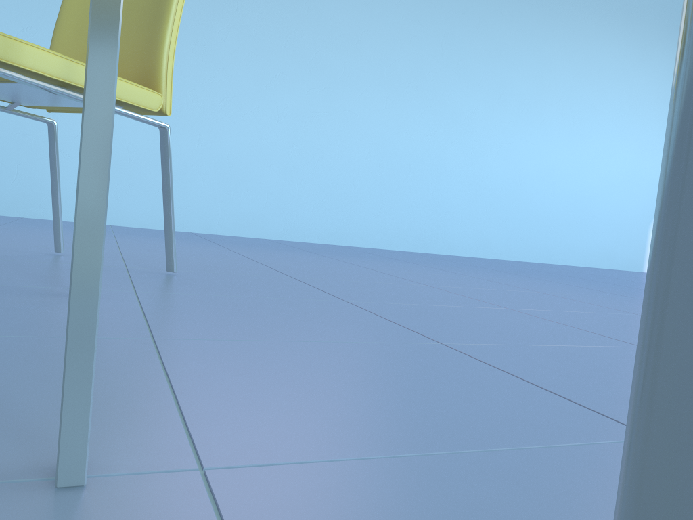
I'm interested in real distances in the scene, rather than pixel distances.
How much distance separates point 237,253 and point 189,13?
63.3 inches

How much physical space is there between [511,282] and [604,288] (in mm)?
430

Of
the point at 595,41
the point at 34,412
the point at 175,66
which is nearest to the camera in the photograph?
the point at 34,412

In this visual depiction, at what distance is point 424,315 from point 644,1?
13.5ft

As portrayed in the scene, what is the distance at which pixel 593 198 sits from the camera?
3960mm

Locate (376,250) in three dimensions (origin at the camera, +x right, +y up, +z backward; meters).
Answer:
(0.16, 0.05, -3.24)

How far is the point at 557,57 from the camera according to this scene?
3.85m

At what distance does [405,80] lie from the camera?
11.3ft

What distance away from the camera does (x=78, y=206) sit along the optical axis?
0.31 meters

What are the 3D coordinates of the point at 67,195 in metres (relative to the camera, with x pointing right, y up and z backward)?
(-1.36, 0.31, -2.92)

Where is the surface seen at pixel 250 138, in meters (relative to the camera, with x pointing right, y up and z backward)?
(-0.51, 0.64, -3.18)

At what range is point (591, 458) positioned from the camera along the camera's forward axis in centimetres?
45

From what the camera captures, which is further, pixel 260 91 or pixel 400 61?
pixel 400 61

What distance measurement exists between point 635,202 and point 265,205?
2547mm

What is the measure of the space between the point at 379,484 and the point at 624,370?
54 centimetres

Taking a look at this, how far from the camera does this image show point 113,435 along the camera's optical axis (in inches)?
15.9

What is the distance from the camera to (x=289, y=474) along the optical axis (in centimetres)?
37

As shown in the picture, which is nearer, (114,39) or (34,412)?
(114,39)

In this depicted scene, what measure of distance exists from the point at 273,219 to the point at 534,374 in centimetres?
265

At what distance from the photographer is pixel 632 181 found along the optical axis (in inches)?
160

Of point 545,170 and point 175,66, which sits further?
point 545,170

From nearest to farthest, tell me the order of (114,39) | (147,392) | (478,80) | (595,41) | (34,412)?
(114,39) < (34,412) < (147,392) < (478,80) < (595,41)

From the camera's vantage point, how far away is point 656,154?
417 cm
